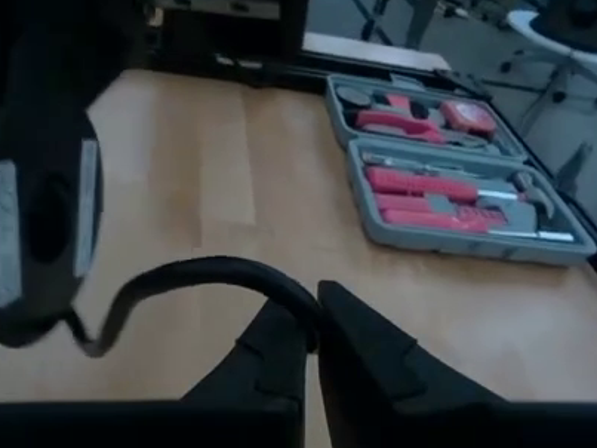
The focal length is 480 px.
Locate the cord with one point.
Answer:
(285, 290)

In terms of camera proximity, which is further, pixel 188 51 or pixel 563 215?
pixel 188 51

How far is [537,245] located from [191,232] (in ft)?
0.900

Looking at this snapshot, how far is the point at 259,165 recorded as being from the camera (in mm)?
425

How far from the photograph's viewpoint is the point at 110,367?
0.255m

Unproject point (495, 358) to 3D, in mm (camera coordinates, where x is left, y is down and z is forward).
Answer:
(-131, 90, 332)

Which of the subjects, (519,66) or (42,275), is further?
(519,66)

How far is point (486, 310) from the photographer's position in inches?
14.30

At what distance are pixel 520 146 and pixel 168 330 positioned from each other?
1.395 feet

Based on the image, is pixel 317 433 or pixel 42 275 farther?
pixel 317 433

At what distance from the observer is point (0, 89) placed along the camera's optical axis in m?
0.142

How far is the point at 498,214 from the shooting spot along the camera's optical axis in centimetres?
42.9

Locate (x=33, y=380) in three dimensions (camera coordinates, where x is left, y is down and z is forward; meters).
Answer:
(0.137, 0.081, 0.238)

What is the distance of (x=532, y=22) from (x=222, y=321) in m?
1.697

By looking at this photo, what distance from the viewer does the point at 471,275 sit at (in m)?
0.389

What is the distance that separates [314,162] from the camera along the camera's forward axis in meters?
0.448

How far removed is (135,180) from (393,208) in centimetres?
20.6

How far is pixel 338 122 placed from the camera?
47.7cm

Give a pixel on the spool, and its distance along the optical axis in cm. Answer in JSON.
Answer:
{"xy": [22, 255], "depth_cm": 12.0}
